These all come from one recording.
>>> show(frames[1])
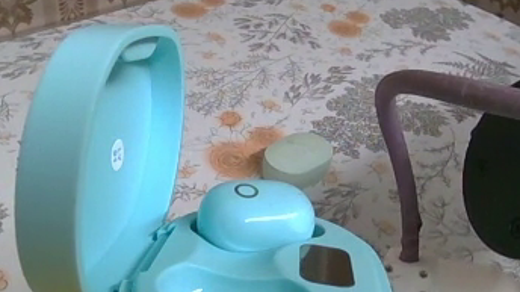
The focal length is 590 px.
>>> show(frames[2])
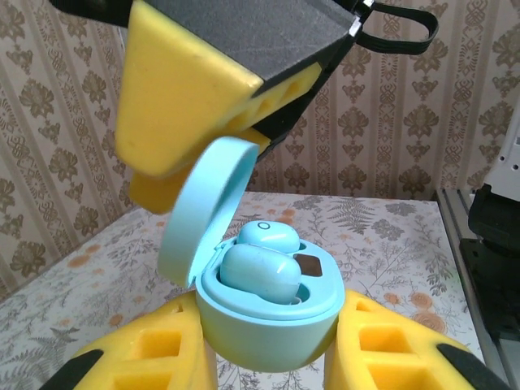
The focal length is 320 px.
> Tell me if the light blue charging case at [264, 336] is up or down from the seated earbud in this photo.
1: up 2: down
2
